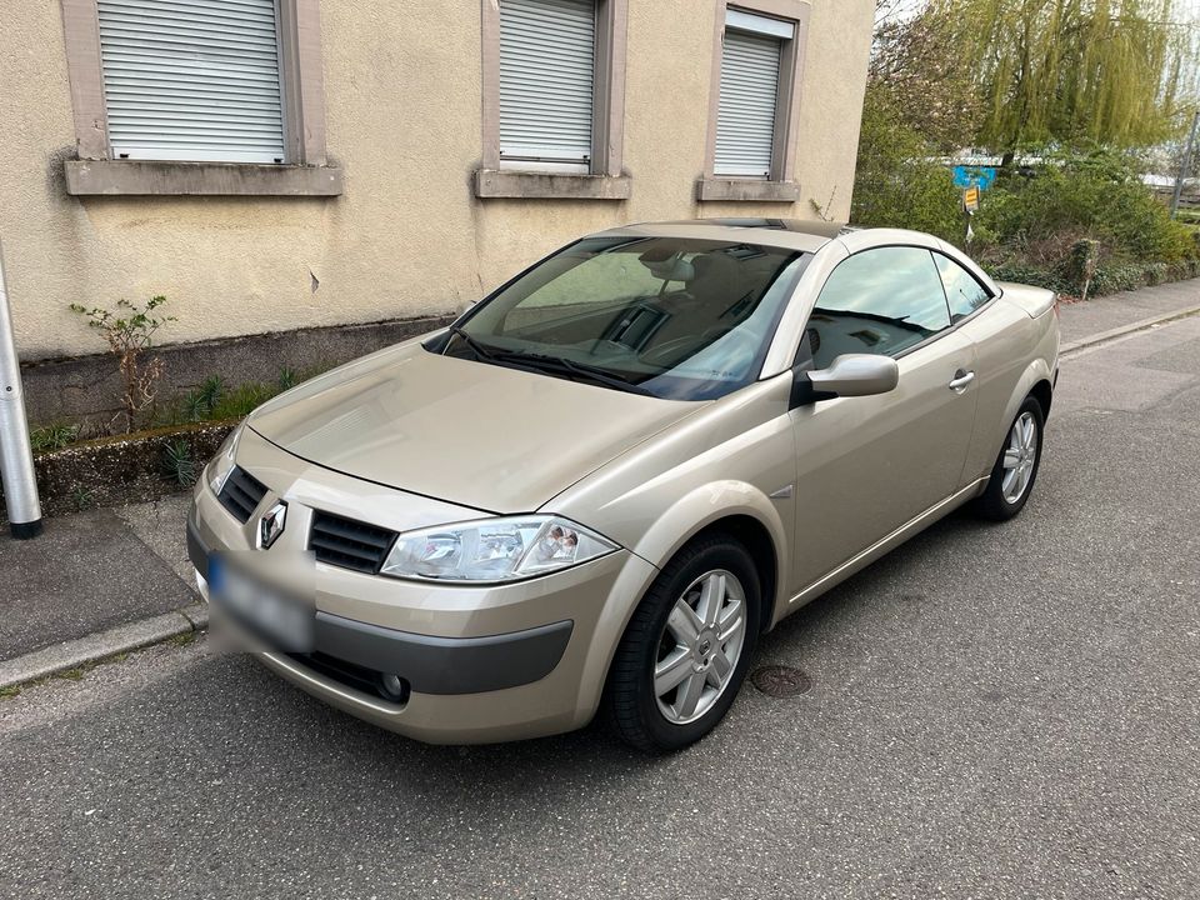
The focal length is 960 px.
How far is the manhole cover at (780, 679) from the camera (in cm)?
348.6
